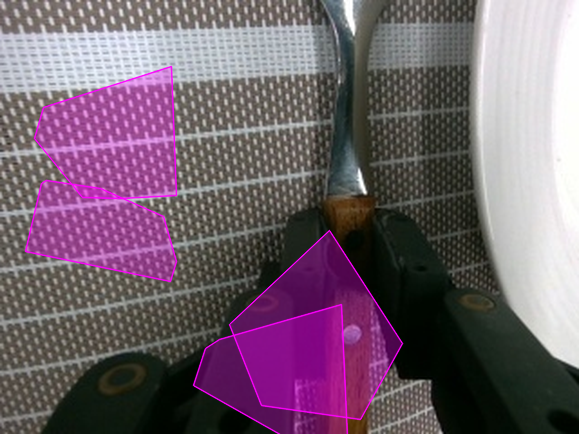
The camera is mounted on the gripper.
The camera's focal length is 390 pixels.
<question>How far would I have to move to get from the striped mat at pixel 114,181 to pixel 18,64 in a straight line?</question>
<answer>About 0.028 meters.</answer>
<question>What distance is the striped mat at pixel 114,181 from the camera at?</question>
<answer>About 0.089 meters.</answer>
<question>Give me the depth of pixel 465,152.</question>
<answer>About 0.112 meters.</answer>
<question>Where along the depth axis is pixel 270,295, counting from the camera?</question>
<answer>About 0.069 meters.</answer>
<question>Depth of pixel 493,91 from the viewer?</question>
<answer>About 0.072 meters.</answer>
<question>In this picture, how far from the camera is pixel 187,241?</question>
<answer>About 0.096 meters.</answer>
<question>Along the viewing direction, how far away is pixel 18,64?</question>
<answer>About 0.080 meters.</answer>
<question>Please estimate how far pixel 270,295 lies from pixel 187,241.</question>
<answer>About 0.035 meters.</answer>
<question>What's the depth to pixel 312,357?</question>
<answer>About 0.072 meters.</answer>
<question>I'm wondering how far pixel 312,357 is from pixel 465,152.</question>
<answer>About 0.076 meters.</answer>
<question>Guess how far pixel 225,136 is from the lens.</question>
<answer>About 0.093 meters.</answer>
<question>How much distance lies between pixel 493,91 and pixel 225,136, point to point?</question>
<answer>About 0.058 meters.</answer>
